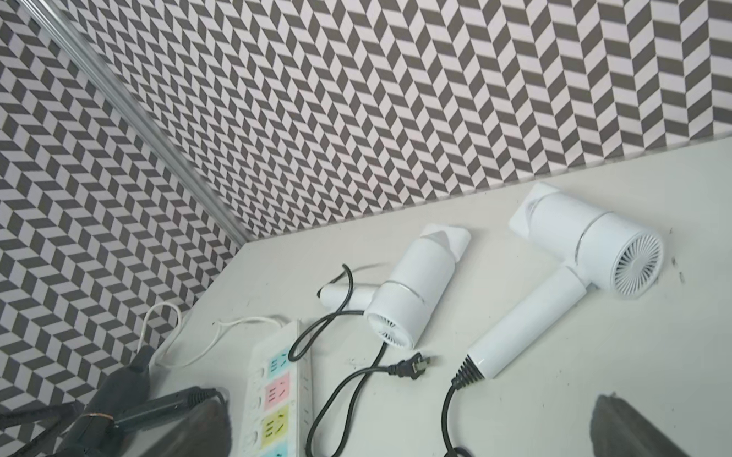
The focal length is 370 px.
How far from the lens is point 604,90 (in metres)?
0.440

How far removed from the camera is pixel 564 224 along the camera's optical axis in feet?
1.131

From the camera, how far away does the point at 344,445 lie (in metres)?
0.386

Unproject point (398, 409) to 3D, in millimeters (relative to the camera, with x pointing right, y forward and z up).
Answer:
(35, 379, -168)

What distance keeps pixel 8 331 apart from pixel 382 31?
2.380 ft

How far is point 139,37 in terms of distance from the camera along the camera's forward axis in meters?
0.660

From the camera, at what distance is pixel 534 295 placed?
336mm

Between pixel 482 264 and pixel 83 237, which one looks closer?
pixel 482 264

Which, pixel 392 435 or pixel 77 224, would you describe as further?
pixel 77 224

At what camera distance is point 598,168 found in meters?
0.450

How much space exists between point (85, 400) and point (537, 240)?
2.601ft

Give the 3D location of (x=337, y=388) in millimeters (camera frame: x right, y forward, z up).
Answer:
(-29, 434, -168)

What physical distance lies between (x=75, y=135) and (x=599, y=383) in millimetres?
894

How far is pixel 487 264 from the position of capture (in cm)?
44.4

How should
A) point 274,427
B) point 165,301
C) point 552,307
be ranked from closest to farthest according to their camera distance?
point 552,307
point 274,427
point 165,301

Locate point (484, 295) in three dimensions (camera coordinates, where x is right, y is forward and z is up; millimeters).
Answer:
(136, 415, -69)

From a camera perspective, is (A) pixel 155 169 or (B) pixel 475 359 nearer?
(B) pixel 475 359

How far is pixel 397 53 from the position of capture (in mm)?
507

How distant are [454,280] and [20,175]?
735 millimetres

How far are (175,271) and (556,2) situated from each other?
84.1cm

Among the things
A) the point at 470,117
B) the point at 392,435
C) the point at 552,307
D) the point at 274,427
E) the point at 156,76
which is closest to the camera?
the point at 552,307

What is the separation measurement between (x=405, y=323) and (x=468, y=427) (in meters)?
0.107

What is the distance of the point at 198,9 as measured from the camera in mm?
574
